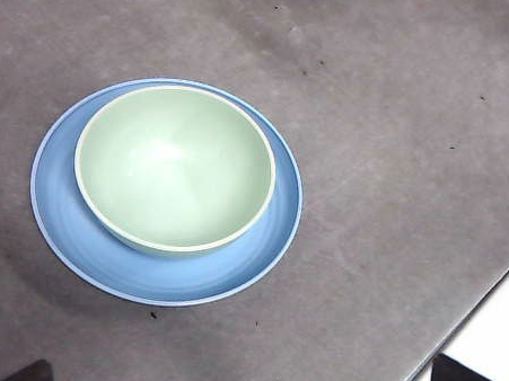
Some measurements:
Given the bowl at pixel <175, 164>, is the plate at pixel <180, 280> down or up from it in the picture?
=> down
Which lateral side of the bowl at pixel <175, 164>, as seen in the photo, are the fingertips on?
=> right
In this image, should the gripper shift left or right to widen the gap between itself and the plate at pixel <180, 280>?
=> right
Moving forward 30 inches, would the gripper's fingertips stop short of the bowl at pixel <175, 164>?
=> No
